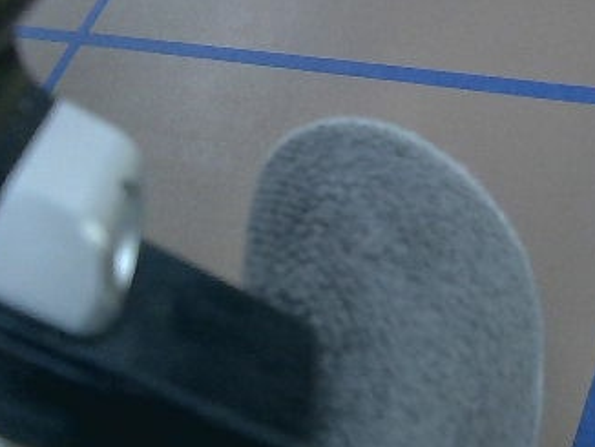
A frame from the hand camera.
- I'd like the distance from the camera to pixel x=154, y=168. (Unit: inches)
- Roughly 20 inches.
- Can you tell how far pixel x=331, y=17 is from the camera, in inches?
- About 20 inches from the camera.
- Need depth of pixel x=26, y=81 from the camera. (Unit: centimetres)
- That's 10 centimetres.
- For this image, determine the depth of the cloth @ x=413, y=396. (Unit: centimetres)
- Estimated at 13 centimetres.
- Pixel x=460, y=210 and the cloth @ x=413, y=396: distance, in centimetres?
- Close to 3 centimetres.
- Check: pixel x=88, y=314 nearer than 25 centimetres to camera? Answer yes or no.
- yes
